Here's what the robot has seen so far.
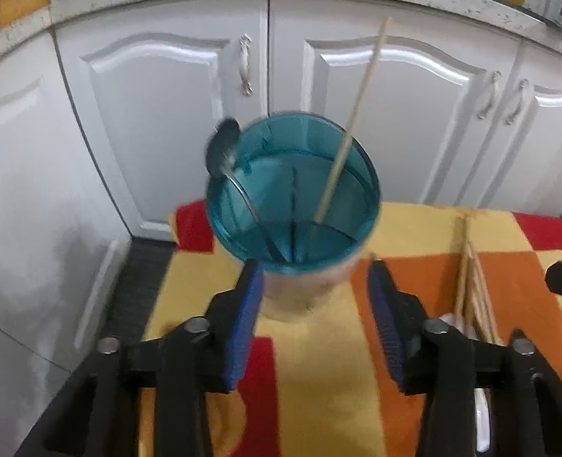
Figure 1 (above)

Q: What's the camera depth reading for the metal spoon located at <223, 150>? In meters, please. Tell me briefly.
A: Approximately 0.198 m.
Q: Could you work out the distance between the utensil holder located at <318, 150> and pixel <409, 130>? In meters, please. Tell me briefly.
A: About 0.374 m.
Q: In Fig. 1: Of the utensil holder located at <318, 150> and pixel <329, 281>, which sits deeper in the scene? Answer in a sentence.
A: The utensil holder located at <318, 150> is the farther one.
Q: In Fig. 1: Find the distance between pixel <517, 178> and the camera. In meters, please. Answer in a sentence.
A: It's about 0.573 m away.
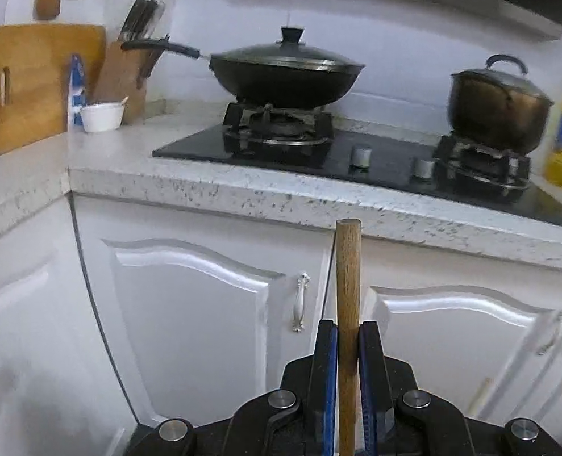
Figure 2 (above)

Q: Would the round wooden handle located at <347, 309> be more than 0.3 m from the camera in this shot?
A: nope
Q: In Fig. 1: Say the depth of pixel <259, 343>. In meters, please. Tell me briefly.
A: Somewhere near 0.261 m.
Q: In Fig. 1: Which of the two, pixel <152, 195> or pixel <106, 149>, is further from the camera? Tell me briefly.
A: pixel <152, 195>
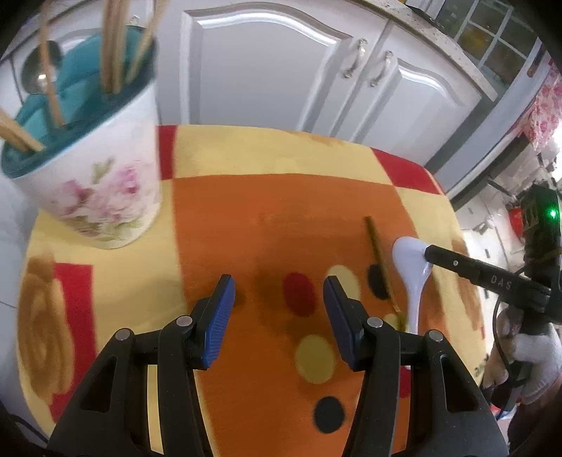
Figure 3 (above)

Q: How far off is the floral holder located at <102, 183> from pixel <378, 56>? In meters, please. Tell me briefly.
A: Close to 0.526 m.
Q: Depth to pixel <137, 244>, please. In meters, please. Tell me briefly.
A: Close to 0.152 m.
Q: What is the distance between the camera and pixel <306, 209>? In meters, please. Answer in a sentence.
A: Its depth is about 0.206 m.
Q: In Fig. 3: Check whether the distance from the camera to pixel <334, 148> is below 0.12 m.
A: nope
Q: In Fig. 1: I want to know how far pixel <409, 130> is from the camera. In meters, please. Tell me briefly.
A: 0.523 m.
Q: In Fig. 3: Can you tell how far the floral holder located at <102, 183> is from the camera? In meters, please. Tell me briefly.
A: Estimated at 0.084 m.
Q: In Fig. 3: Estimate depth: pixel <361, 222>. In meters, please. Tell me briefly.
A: Depth: 0.215 m.
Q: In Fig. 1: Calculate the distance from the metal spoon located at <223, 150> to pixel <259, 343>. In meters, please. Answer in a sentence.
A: They're about 0.168 m apart.
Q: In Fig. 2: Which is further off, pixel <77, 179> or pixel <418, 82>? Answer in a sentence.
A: Pixel <418, 82> is further away.
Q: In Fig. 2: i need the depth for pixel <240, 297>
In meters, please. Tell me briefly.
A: About 0.540 m.
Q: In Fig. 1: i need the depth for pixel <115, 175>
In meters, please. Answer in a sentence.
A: Its depth is about 0.699 m.
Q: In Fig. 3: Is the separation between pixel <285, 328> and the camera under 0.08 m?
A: nope
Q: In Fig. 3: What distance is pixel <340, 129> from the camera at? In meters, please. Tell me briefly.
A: Maybe 0.526 m.
